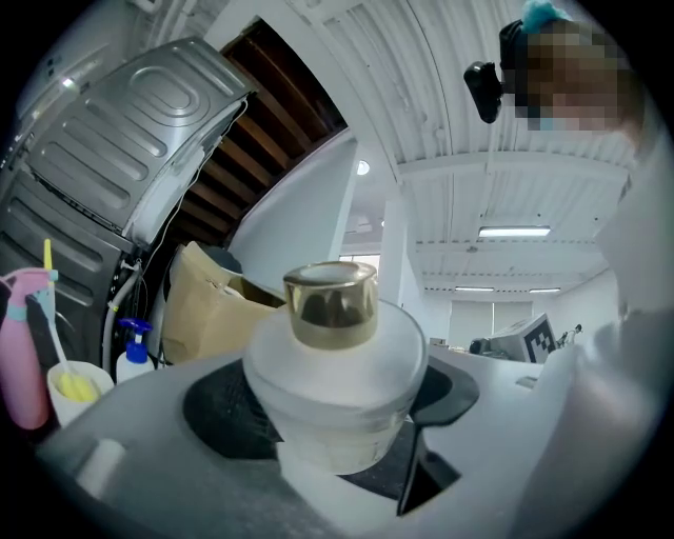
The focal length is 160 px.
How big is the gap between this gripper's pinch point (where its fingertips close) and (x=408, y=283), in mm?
4549

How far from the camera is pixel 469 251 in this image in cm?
221.5

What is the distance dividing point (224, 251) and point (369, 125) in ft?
5.132

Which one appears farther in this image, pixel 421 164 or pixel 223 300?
pixel 421 164

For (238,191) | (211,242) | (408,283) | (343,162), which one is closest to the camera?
(343,162)

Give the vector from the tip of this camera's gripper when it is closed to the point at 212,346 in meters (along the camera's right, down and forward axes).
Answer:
(-0.242, 0.096, 0.129)

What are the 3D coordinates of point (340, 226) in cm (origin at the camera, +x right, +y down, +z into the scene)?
(3.1, -27.4, 102.1)

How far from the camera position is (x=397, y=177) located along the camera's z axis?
5.155ft

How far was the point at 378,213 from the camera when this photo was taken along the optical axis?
255.0 cm

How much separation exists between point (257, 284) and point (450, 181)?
2344 mm

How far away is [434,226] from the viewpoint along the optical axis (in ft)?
8.260

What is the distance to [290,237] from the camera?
1.202 meters

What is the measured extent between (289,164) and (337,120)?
2.222 ft

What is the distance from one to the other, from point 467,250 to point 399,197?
1591mm

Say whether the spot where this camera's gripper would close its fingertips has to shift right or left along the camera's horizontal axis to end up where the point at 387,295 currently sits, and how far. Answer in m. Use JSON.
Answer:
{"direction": "right", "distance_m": 0.490}

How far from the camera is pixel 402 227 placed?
1.690m

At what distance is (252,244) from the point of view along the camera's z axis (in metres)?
1.558

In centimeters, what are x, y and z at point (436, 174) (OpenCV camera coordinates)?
(109.7, -103.2, 141.7)

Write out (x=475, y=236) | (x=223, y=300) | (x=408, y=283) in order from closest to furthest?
(x=223, y=300), (x=475, y=236), (x=408, y=283)

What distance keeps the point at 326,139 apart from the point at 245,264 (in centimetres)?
147.8

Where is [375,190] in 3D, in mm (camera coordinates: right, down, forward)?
(550, -1098, 2053)

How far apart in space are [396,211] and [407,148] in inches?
28.69

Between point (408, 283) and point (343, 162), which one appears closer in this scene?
point (343, 162)

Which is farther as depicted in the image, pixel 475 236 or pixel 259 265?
pixel 475 236

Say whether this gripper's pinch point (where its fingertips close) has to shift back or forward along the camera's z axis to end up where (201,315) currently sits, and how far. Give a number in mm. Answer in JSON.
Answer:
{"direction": "forward", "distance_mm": 125}

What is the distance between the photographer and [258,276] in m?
1.244

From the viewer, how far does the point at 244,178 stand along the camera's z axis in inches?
55.68
